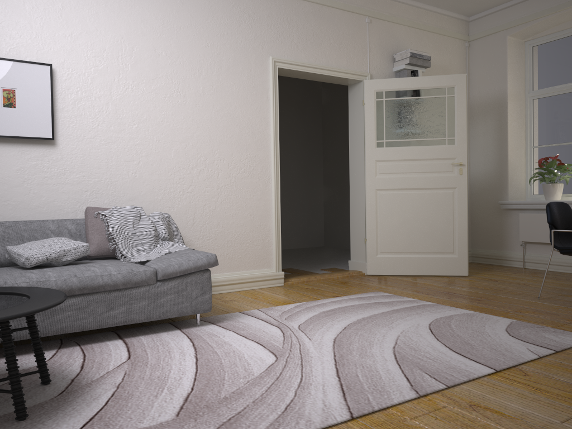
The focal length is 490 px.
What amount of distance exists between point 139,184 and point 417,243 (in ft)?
9.68

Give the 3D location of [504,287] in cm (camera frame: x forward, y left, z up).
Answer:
(467, -188, -68)

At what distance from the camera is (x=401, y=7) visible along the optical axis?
5835 millimetres

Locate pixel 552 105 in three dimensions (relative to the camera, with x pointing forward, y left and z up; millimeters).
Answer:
(6024, -2998, 1329)

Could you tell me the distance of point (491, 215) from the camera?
20.7 ft

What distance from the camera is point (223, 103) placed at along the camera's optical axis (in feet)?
15.1

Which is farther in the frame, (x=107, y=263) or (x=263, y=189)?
(x=263, y=189)

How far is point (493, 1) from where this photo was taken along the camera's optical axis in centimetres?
595

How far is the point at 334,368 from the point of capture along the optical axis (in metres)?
2.44

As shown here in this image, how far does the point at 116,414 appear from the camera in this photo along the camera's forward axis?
195cm

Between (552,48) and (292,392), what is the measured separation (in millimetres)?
5653

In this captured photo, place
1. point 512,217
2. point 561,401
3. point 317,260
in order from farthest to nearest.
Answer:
point 317,260
point 512,217
point 561,401

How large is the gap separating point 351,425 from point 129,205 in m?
2.96

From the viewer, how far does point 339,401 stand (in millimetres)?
2048

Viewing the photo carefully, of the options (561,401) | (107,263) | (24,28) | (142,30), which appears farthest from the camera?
(142,30)

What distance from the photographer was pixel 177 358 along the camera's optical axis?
265 centimetres

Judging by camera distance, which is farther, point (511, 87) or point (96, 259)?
point (511, 87)

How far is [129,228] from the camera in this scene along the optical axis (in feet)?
12.0

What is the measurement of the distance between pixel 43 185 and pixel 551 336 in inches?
146

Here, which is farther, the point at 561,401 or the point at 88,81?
the point at 88,81

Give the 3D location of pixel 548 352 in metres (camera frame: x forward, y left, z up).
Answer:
(2.65, -1.30, -0.74)

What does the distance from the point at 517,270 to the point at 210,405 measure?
15.3 ft

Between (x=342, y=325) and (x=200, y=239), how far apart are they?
178cm
